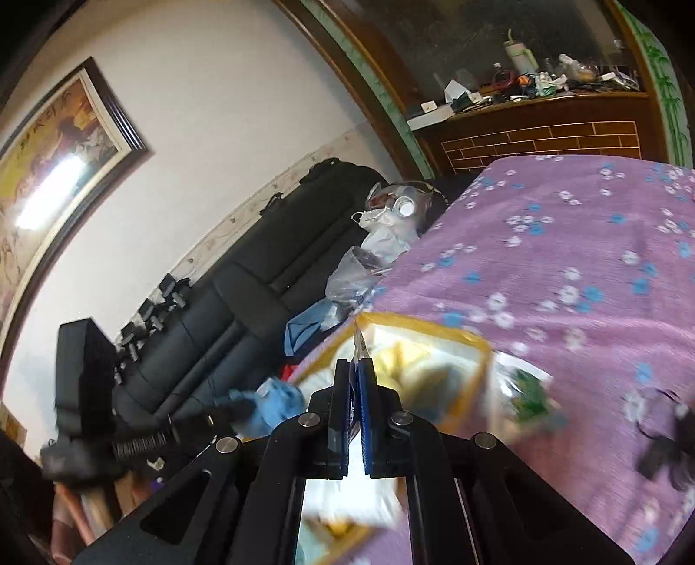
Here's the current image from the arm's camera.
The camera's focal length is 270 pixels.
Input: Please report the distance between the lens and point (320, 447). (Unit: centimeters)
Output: 7.3 cm.
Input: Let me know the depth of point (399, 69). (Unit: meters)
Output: 1.012 m.
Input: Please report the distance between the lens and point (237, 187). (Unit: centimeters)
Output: 118.6 cm.
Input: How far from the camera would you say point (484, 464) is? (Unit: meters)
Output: 0.055 m.
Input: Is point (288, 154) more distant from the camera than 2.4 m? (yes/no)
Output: No.
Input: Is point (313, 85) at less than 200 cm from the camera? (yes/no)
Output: Yes.
